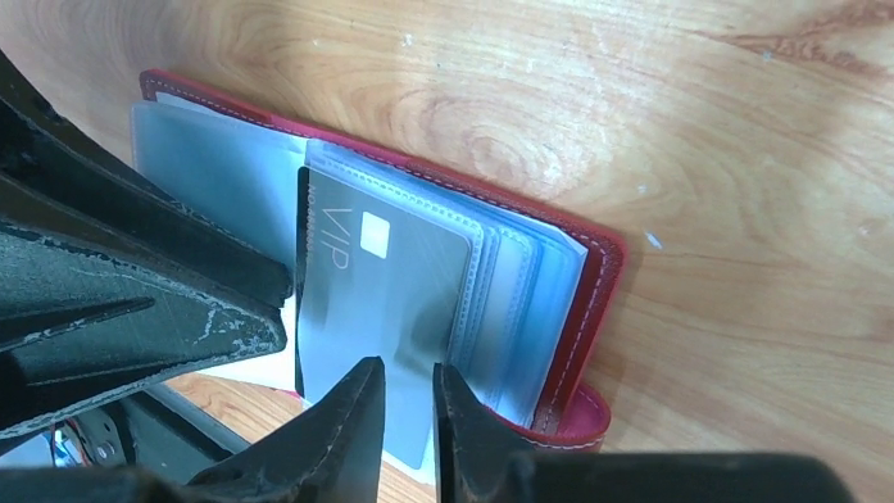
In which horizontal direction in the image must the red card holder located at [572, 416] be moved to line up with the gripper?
left

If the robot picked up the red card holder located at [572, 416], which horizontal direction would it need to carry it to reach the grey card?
left

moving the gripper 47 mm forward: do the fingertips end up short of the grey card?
nope

